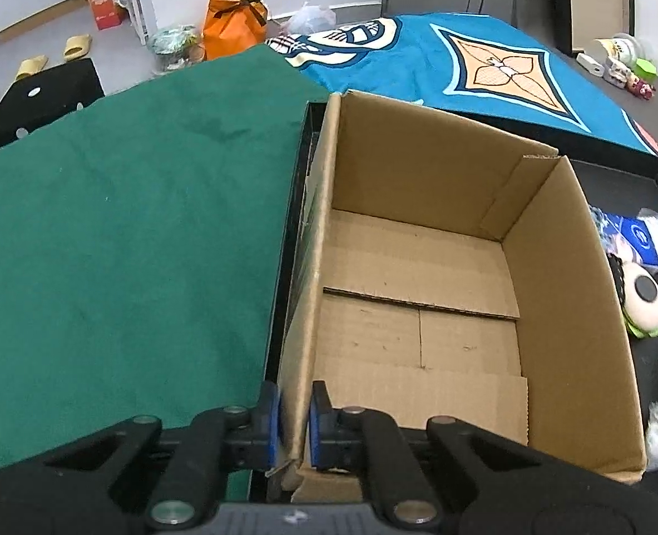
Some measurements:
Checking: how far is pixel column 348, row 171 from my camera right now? roughly 10.2 inches
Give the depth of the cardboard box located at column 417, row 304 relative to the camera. roughly 9.8 inches
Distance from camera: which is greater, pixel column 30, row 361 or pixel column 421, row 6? pixel column 421, row 6
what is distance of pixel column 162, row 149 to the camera roughly 14.0 inches
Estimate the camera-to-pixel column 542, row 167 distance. roughly 9.1 inches
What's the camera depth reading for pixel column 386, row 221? roughly 11.3 inches
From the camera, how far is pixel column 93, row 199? roughly 12.6 inches
